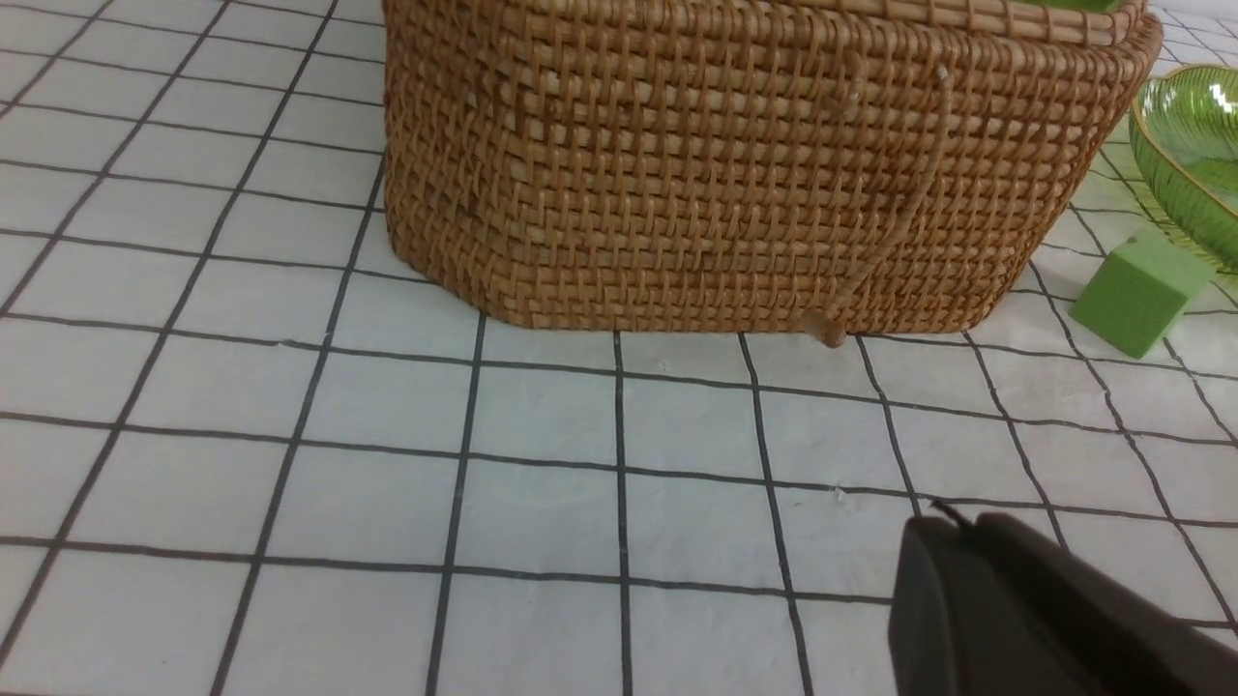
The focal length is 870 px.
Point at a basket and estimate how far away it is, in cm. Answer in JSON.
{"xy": [685, 165], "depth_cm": 27.7}
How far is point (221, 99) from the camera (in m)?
0.396
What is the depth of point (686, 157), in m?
0.274
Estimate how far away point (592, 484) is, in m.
0.275
